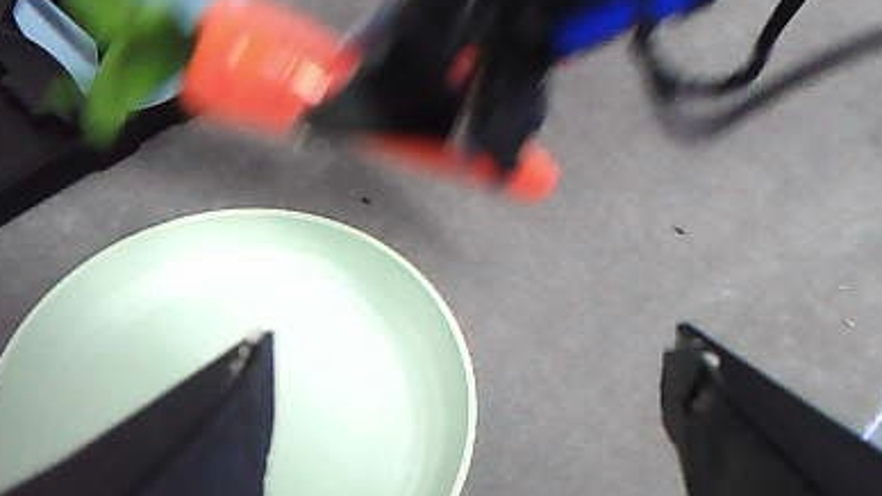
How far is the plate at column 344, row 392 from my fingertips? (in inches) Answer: 13.6 in
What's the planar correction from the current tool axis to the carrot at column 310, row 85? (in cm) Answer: 6.3 cm left, 4.2 cm down
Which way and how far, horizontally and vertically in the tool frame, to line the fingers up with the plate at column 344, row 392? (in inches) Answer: 2.3 in left, 7.4 in down
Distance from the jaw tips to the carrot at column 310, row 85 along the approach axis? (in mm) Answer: 271 mm
